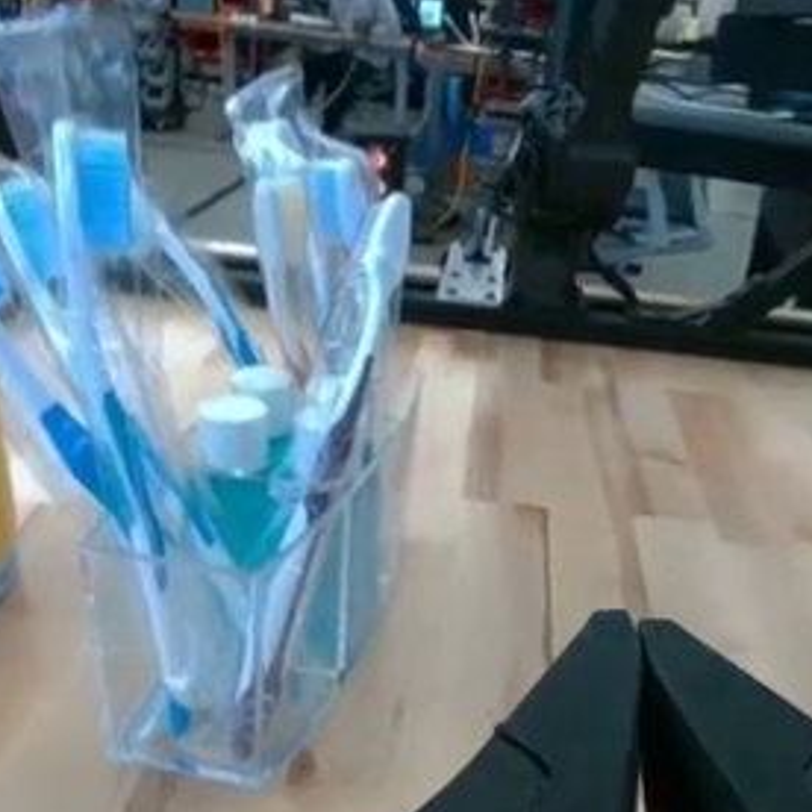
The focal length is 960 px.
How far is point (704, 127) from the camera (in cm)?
111.6
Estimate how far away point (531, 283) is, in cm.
75.5
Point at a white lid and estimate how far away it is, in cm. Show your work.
Position in the image: (230, 419)
Edges: (233, 395), (233, 472)
Size in pixels = 472 - 395 = 77 px
Real size ≈ 2.7 cm
Depth = focal length × real size / size in pixels = 960 × 2.7 / 77 = 33.7 cm
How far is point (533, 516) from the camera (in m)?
0.514
